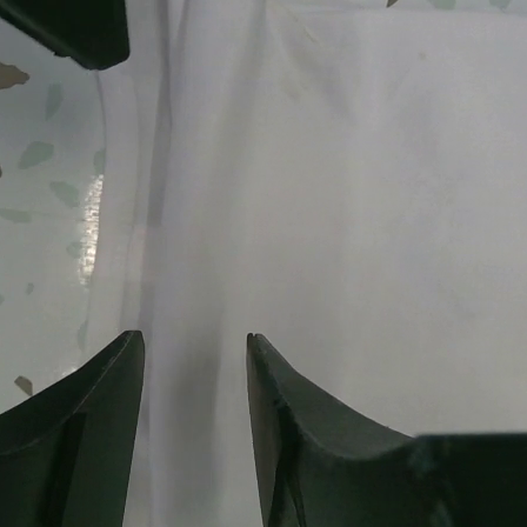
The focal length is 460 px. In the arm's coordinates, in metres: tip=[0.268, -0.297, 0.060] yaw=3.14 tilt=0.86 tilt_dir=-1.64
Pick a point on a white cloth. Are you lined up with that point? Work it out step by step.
White cloth: pixel (341, 181)
Going straight down, the gripper lands at: (189, 325)
Offset right in the picture ≈ 0.068 m
Offset up in the picture ≈ 0.065 m
Picture right, in the arm's axes = (cos(yaw), sin(yaw)) = (cos(3.14), sin(3.14)) = (-1.000, 0.002)
Picture up, in the arm's axes = (-sin(yaw), cos(yaw)) = (-0.002, -1.000)
Move = offset right · picture right + offset up · picture up = 0.068 · (-1.000, 0.002) + 0.065 · (-0.002, -1.000) = (-0.068, -0.065) m
Goal = tip + move = (0.268, -0.297) + (-0.068, -0.065) = (0.200, -0.362) m
Length of the move = √((-0.068)² + (-0.065)²) = 0.094 m
Lined up (within 0.02 m)? 0.094 ≥ 0.02, so no
